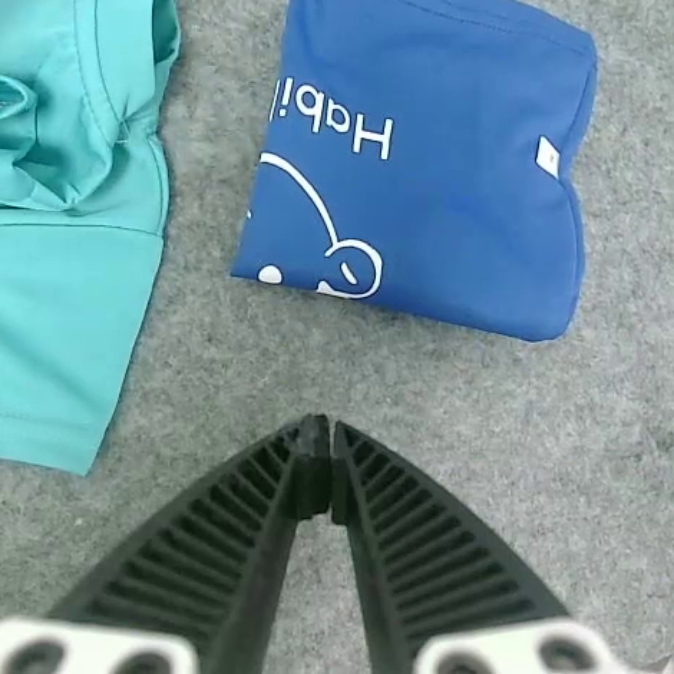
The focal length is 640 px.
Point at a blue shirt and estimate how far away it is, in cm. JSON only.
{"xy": [429, 171], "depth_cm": 29.4}
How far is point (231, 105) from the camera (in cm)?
29.2
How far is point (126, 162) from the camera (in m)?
0.273
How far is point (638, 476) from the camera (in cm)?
33.3
